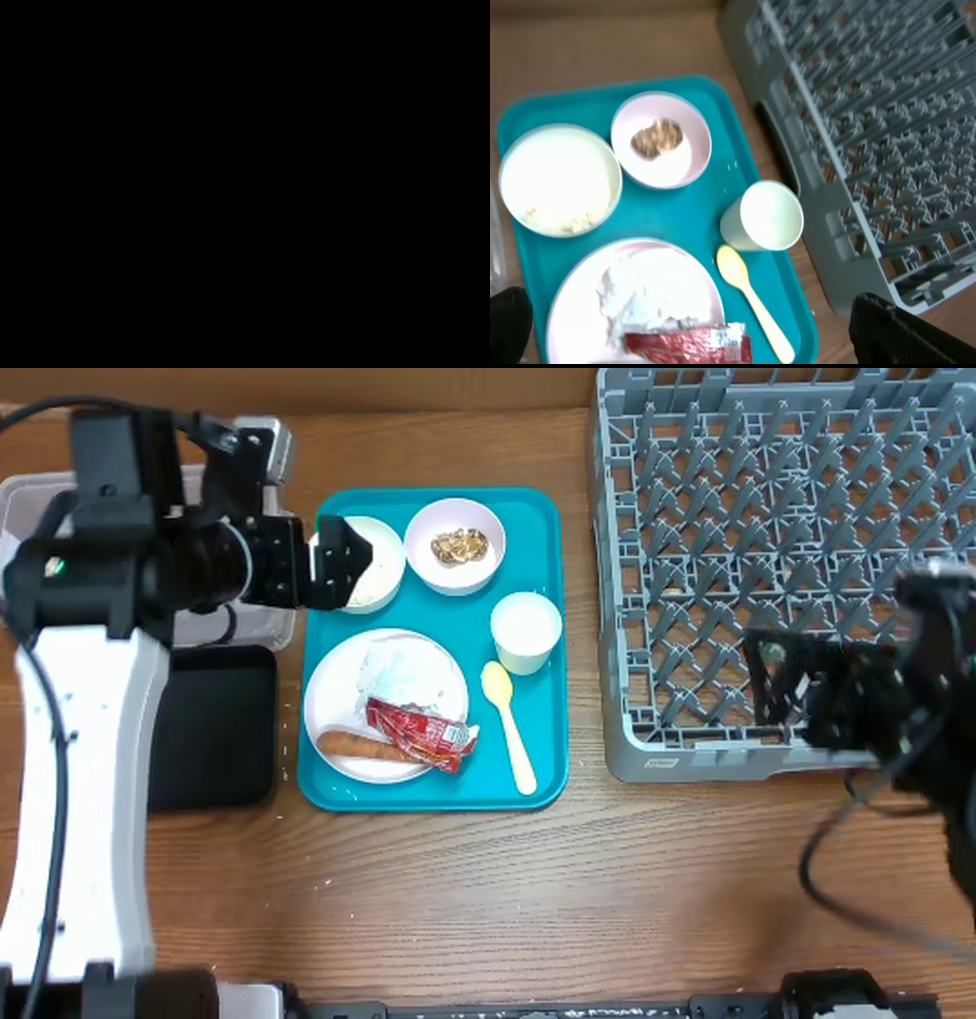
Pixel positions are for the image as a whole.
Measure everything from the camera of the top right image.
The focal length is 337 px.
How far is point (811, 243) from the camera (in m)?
0.46
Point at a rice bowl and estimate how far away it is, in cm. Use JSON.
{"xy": [559, 179], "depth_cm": 38.2}
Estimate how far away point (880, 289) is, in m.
0.37
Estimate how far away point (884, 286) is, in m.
0.36
